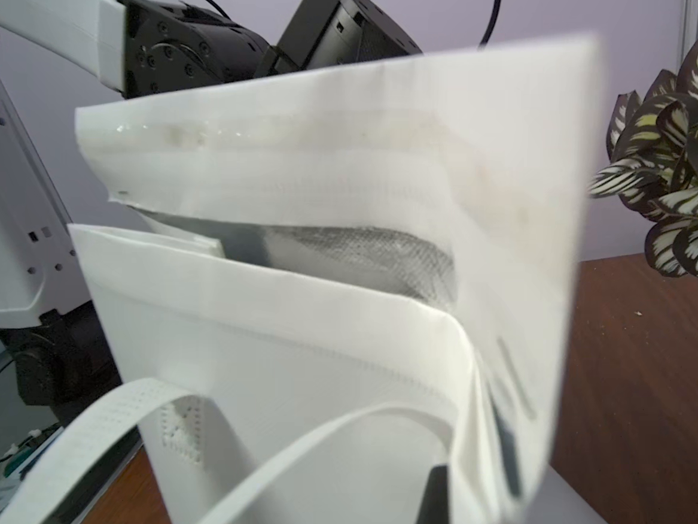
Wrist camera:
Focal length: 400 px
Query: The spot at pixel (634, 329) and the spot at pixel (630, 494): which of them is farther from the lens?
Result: spot at pixel (634, 329)
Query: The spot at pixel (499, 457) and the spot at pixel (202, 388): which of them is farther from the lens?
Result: spot at pixel (202, 388)
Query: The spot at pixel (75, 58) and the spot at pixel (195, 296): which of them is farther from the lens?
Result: spot at pixel (75, 58)
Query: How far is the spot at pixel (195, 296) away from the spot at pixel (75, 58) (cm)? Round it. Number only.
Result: 23
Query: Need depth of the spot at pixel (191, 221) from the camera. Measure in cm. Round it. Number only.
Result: 15
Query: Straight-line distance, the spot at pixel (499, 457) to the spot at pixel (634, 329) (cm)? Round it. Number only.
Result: 47
